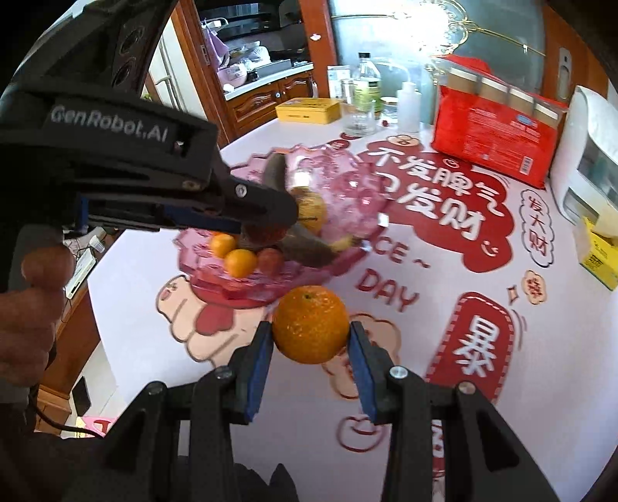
1. If I'm looking through this camera, how far away is the orange seen at [309, 319] (m)? Format: JSON
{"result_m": 0.112}
2. Tell me how wide the orange seen at [309, 319] is. Use m. Format: JSON
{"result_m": 0.039}
3. camera to the yellow box seen at [309, 110] distance pls
Use m. Format: JSON
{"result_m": 0.542}
